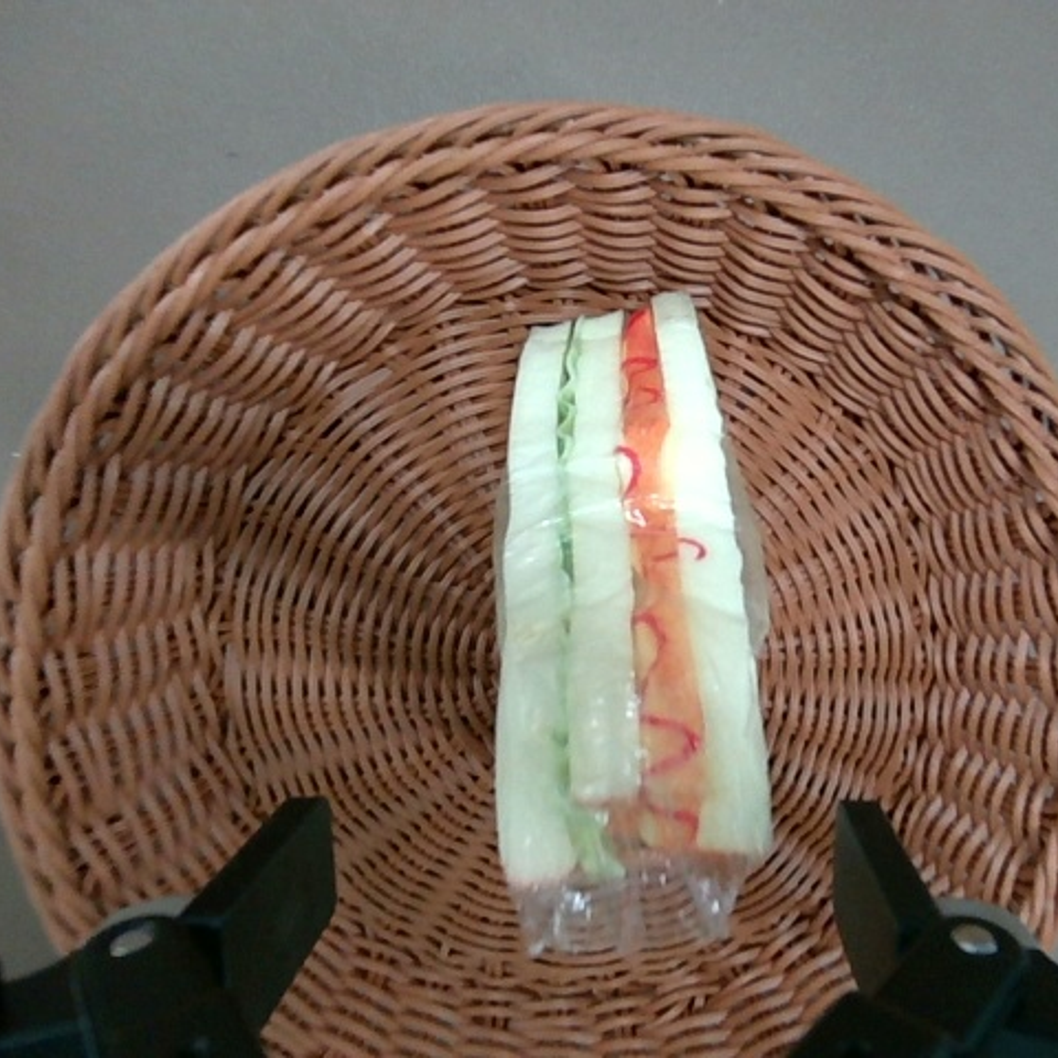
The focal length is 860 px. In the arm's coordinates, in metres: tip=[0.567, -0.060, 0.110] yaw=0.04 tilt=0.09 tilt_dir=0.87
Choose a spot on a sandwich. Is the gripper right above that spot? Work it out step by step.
Sandwich: at (629, 620)
Going straight down, the gripper lands at: (590, 814)
Gap right in the picture ≈ 0.008 m
Gap up in the picture ≈ 0.038 m
Picture right, in the arm's axes = (cos(yaw), sin(yaw)) = (cos(0.04), sin(0.04)) = (0.999, 0.040)
Picture up, in the arm's axes = (-sin(yaw), cos(yaw)) = (-0.040, 0.999)
Move = gap right · picture right + gap up · picture up = 0.008 · (0.999, 0.040) + 0.038 · (-0.040, 0.999) = (0.006, 0.038) m
Target = tip + move = (0.567, -0.060) + (0.006, 0.038) = (0.573, -0.022) m
Distance to move = √(0.006² + 0.038²) = 0.038 m
Lined up (within 0.02 m)? 0.038 ≥ 0.02, so no
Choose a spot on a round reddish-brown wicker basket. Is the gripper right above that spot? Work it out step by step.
Round reddish-brown wicker basket: at (208, 554)
Going straight down, the gripper lands at: (590, 814)
Gap right in the picture ≈ -0.111 m
Gap up in the picture ≈ 0.040 m
Picture right, in the arm's axes = (cos(yaw), sin(yaw)) = (cos(0.04), sin(0.04)) = (0.999, 0.040)
Picture up, in the arm's axes = (-sin(yaw), cos(yaw)) = (-0.040, 0.999)
Move = gap right · picture right + gap up · picture up = -0.111 · (0.999, 0.040) + 0.040 · (-0.040, 0.999) = (-0.112, 0.036) m
Target = tip + move = (0.567, -0.060) + (-0.112, 0.036) = (0.455, -0.024) m
Distance to move = √((-0.112)² + 0.036²) = 0.118 m
Lined up (within 0.02 m)? 0.118 ≥ 0.02, so no
